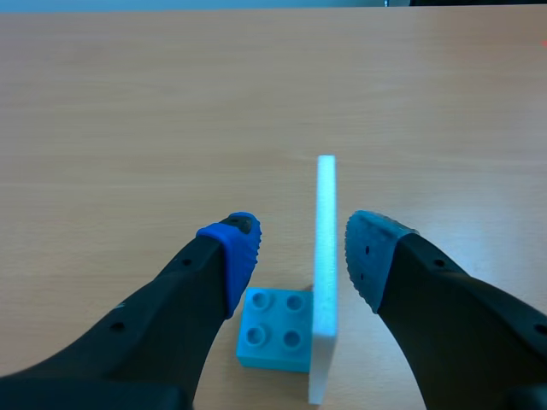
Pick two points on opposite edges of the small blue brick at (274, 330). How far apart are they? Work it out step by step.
Actual size ≈ 3.5 cm
Opposite edges: (272, 368), (278, 289)
Size in pixels = √((278 − 272)² + (368 − 289)²) = 79 px
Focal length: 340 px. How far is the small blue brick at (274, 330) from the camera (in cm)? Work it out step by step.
Distance = focal length × actual size / size in pixels = 340 × 3.5 / 79 = 15.1 cm
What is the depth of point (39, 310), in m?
0.180
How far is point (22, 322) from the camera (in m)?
0.176
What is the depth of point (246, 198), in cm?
21.8
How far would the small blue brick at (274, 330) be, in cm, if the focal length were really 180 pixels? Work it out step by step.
Distance = focal length × actual size / size in pixels = 180 × 3.5 / 79 = 8.0 cm
